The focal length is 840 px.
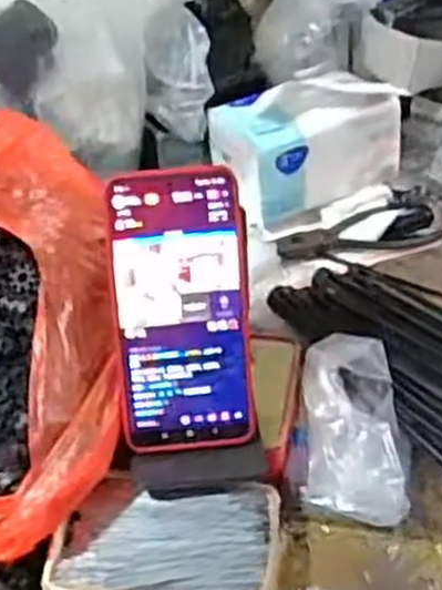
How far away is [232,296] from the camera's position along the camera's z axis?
48.6 centimetres

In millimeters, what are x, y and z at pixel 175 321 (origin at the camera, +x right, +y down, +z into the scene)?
(-26, 15, 484)

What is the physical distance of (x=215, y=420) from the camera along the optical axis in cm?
49.9

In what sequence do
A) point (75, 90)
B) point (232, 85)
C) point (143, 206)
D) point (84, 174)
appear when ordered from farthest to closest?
point (232, 85) > point (75, 90) > point (84, 174) > point (143, 206)

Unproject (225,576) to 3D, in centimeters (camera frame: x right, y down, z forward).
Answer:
(0.2, 15.9, 47.2)

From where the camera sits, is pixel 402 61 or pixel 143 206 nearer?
pixel 143 206

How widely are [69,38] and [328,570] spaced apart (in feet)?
1.440

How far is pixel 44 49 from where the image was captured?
631 millimetres

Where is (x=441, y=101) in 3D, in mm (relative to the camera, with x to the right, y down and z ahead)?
(211, -185, 812)

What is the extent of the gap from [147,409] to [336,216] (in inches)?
12.63

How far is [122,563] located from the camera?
476mm

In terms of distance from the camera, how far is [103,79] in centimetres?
68.1

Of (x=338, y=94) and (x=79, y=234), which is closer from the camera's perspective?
(x=79, y=234)

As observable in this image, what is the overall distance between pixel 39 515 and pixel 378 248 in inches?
15.81

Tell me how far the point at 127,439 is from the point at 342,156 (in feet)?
1.111

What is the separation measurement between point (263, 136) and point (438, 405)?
25.6 cm

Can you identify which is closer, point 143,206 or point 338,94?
point 143,206

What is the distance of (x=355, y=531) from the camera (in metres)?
0.526

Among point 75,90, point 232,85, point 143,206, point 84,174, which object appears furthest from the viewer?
point 232,85

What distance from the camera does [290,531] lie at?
523 mm

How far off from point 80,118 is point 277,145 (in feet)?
0.531

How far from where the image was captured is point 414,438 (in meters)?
0.572

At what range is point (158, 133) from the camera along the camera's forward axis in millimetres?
746
